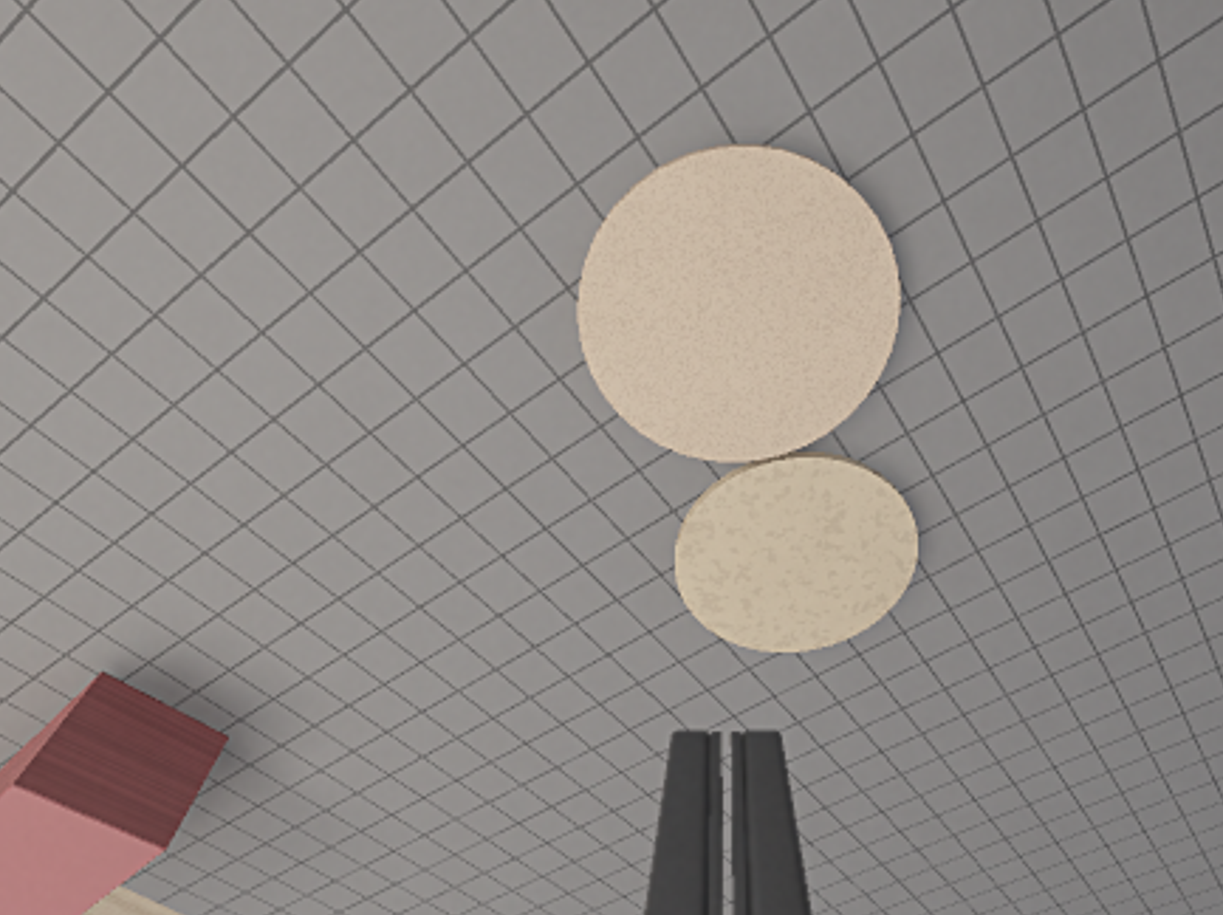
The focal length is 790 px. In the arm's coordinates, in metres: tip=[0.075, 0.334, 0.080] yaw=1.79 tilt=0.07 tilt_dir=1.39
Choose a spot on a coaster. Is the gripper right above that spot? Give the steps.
Coaster: at (738, 303)
Spot straight below the gripper: (687, 301)
Error right in the picture ≈ 0.014 m
Error up in the picture ≈ -0.001 m
Picture right, in the arm's axes = (cos(yaw), sin(yaw)) = (cos(1.79), sin(1.79)) = (-0.217, 0.976)
Picture up, in the arm's axes = (-sin(yaw), cos(yaw)) = (-0.976, -0.217)
Move = error right * picture right + error up * picture up = 0.014 * (-0.217, 0.976) + (-0.001) * (-0.976, -0.217) = (-0.002, 0.014) m
Target = tip + move = (0.075, 0.334) + (-0.002, 0.014) = (0.073, 0.348) m
Distance to move = sqrt((-0.002)^2 + 0.014^2) = 0.014 m
Lined up (within 0.02 m)? 0.014 < 0.02, so yes
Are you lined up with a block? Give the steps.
Block: at (57, 826)
Spot straight below the gripper: (687, 301)
Error right in the picture ≈ -0.217 m
Error up in the picture ≈ -0.156 m
Picture right, in the arm's axes = (cos(yaw), sin(yaw)) = (cos(1.79), sin(1.79)) = (-0.217, 0.976)
Picture up, in the arm's axes = (-sin(yaw), cos(yaw)) = (-0.976, -0.217)
Move = error right * picture right + error up * picture up = -0.217 * (-0.217, 0.976) + (-0.156) * (-0.976, -0.217) = (0.199, -0.178) m
Target = tip + move = (0.075, 0.334) + (0.199, -0.178) = (0.274, 0.156) m
Distance to move = sqrt(0.199^2 + (-0.178)^2) = 0.267 m
Lined up (within 0.02 m)? 0.267 >= 0.02, so no
